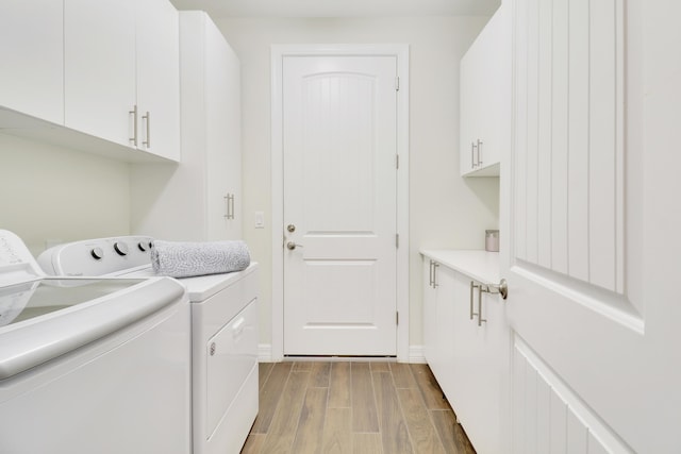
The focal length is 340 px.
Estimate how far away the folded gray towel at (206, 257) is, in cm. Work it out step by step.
Opposite edges: (150, 259), (251, 259)
True span ~ 37.1 cm
Span in pixels = 251 - 150 = 101 px
Depth = focal length * true span / span in pixels = 340 * 37.1 / 101 = 124.9 cm
